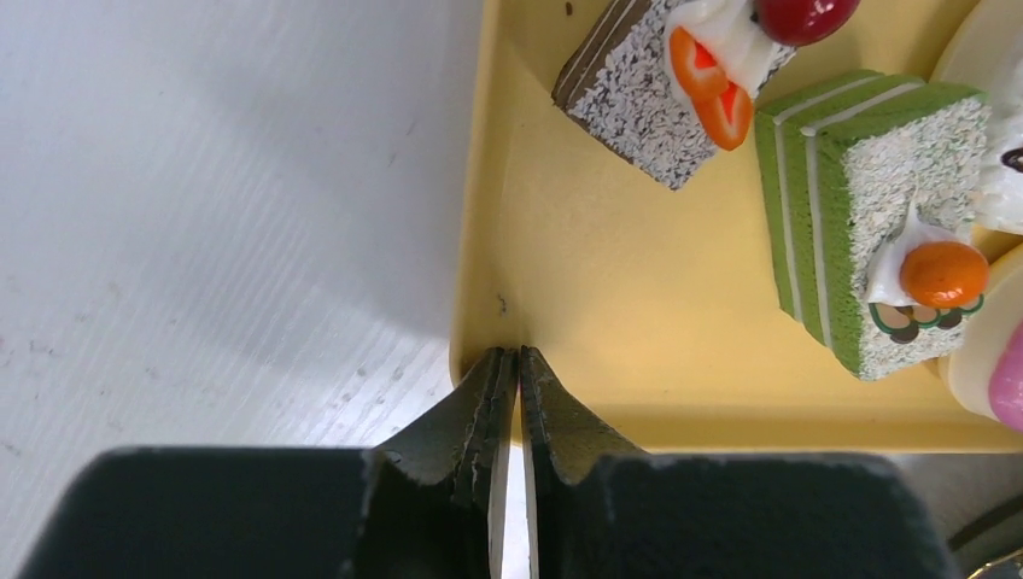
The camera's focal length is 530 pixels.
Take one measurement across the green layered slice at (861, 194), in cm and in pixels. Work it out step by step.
True span ≈ 6.6 cm
Edges: (838, 361), (878, 74)
Span in pixels = √((878 − 838)² + (361 − 74)²) = 290 px
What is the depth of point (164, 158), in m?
0.114
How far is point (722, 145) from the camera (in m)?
0.106
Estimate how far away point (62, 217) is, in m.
0.119
